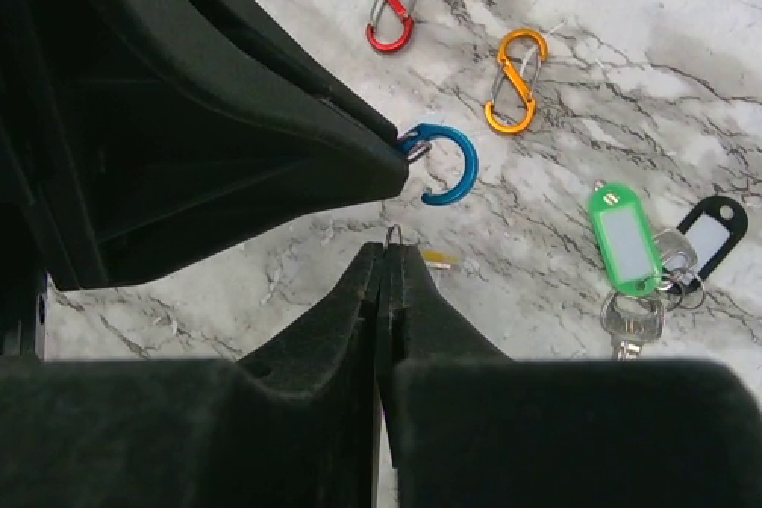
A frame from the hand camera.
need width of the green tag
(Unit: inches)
0.9 in.
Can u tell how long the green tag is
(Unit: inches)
1.9 in.
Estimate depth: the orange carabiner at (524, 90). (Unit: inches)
10.7 in.
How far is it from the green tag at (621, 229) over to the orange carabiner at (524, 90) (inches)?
3.0 in.
